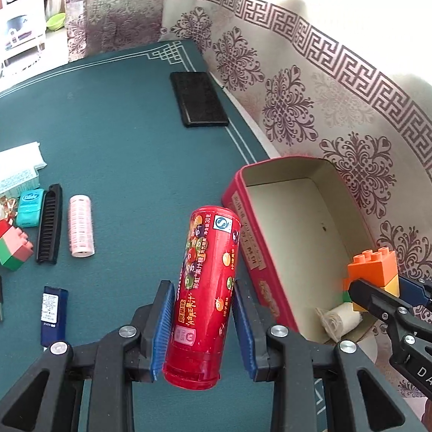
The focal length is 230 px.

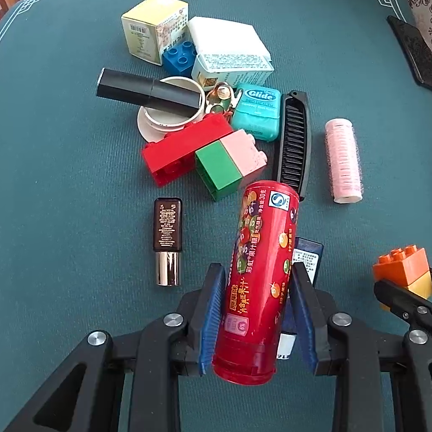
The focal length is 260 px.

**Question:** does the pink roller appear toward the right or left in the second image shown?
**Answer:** right

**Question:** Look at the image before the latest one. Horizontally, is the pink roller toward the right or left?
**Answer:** left

